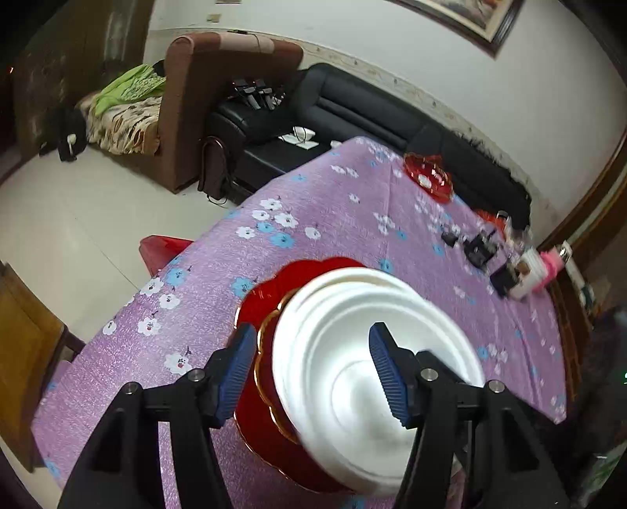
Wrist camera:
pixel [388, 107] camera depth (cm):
115.8
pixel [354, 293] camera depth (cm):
17.0
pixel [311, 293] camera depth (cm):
17.0
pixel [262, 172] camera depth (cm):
104.6
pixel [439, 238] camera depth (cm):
42.5
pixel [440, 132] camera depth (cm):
115.3
